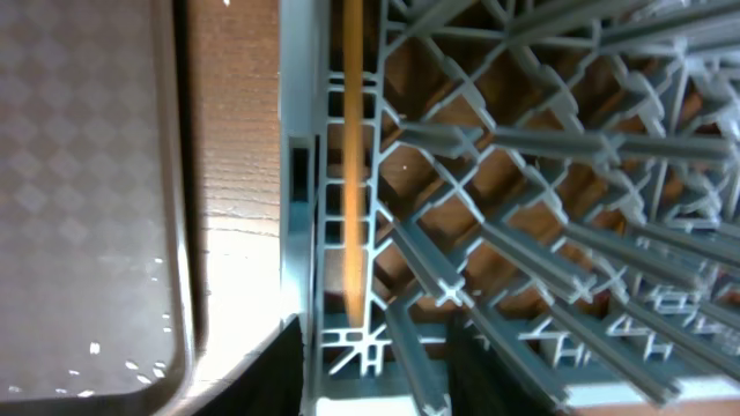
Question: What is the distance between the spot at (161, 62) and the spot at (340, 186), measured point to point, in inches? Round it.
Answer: 4 in

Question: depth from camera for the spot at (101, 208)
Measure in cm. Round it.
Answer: 20 cm

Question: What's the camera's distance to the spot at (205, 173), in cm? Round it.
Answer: 20 cm

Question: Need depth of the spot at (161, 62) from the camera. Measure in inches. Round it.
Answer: 7 in

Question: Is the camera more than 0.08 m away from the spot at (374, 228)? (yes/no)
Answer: yes

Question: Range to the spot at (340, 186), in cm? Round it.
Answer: 20 cm

